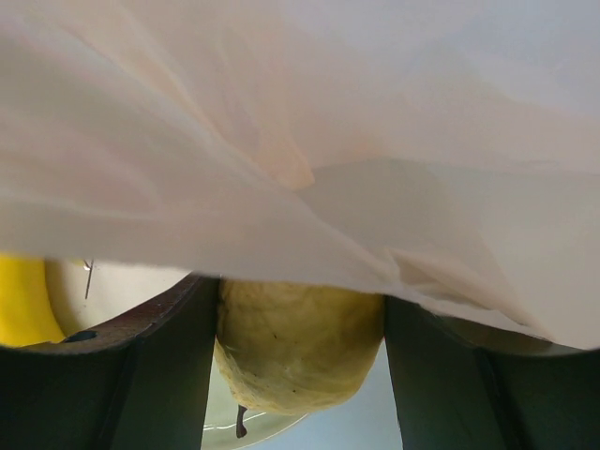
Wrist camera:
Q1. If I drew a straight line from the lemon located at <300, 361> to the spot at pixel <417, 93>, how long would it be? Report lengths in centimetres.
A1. Approximately 15.1 cm

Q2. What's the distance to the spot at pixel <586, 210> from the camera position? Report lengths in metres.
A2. Approximately 0.196 m

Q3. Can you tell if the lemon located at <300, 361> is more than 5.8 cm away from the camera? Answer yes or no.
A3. Yes

